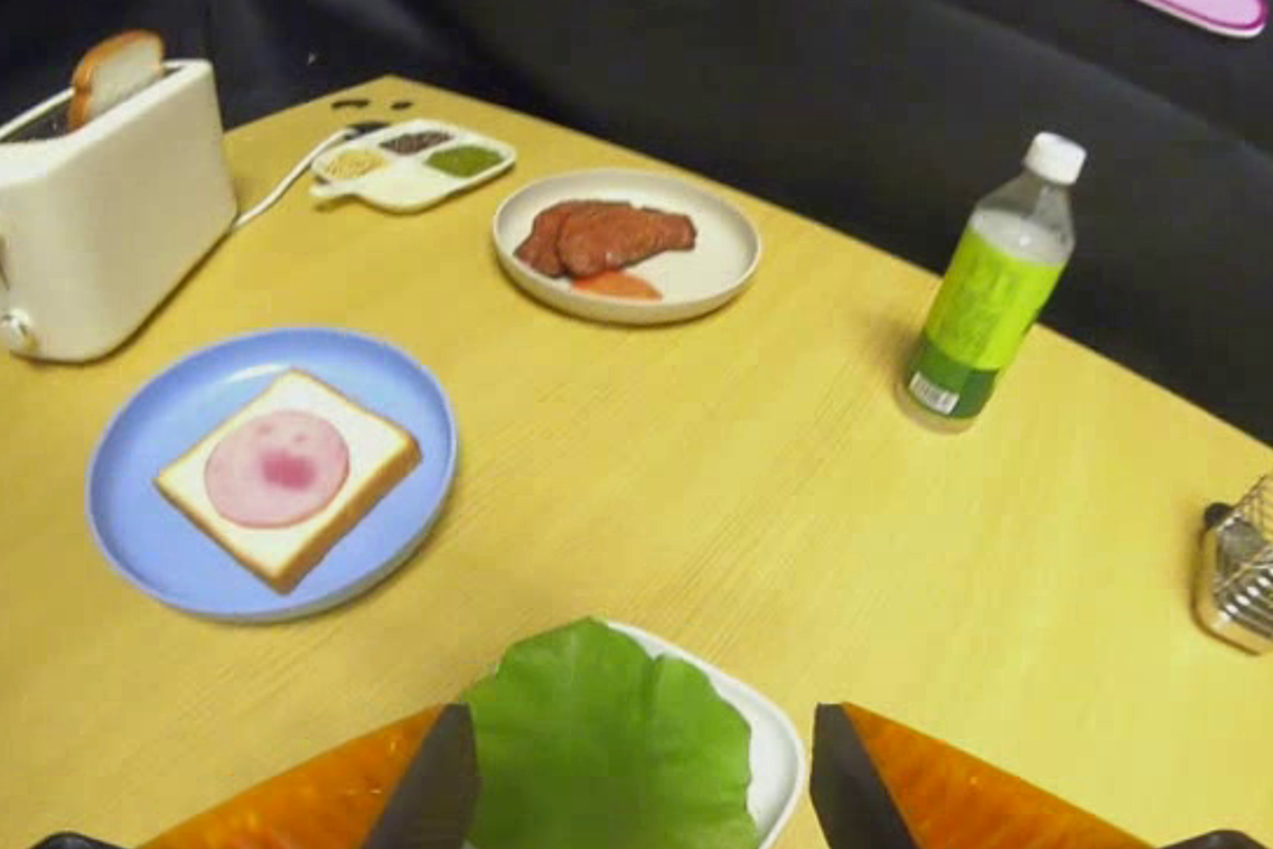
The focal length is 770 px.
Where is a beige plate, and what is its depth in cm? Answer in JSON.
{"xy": [693, 286], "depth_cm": 55.6}
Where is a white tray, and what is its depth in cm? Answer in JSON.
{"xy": [775, 758], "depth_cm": 29.0}
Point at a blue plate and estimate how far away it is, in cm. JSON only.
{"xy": [143, 478], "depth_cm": 34.7}
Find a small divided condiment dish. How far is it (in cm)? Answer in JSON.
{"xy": [415, 164], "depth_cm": 64.2}
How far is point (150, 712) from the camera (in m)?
0.27
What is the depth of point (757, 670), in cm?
33.5
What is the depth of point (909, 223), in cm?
68.5
